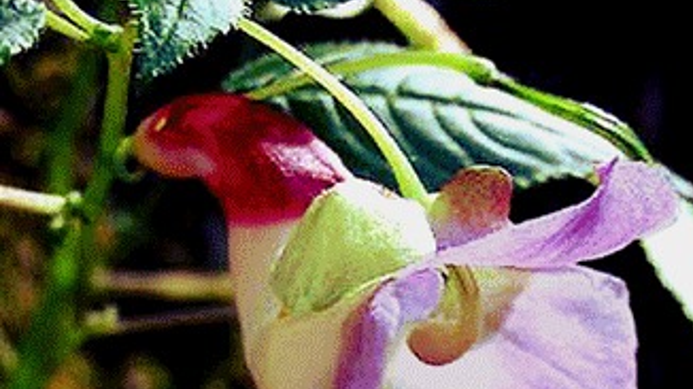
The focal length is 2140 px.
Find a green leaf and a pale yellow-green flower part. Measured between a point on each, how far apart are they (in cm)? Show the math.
Green leaf: at (434, 117), depth ≈ 17.6 cm
Pale yellow-green flower part: at (349, 245), depth ≈ 13.7 cm
Offset in the image plane ≈ 1.4 cm
Depth offset = 17.6 - 13.7 = 3.9 cm
Straight-line distance = √(offset in the image plane² + depth offset²) = √(1.4² + 3.9²) = 4.1 cm
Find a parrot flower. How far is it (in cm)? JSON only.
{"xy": [438, 381], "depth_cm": 15.5}
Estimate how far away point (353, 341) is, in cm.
13.6
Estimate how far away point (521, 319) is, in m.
0.15
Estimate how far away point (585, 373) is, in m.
0.15
